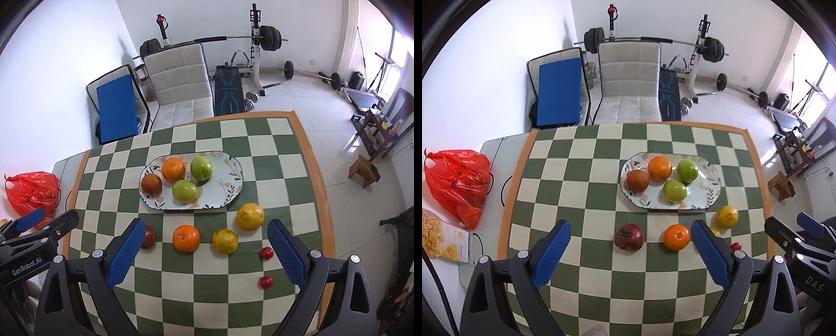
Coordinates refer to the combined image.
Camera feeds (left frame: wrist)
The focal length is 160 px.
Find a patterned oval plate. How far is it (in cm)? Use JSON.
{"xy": [228, 181], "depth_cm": 40.1}
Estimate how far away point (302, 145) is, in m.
0.42
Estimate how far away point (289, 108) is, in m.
1.47
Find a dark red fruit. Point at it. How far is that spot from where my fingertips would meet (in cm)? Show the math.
Where the fingertips would meet: pixel (206, 219), depth ≈ 12.9 cm
Dark red fruit: pixel (151, 183), depth ≈ 37.5 cm
Forward = object depth - fingertip depth = 37.5 - 12.9 = 24.6 cm
Right of the fingertips ≈ -13.3 cm
Down from the fingertips ≈ -1.6 cm
Total distance = sqrt(forward^2 + right^2 + down^2) = sqrt(24.6^2 + (-13.3)^2 + (-1.6)^2) = 28.0 cm
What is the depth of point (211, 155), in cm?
42.8
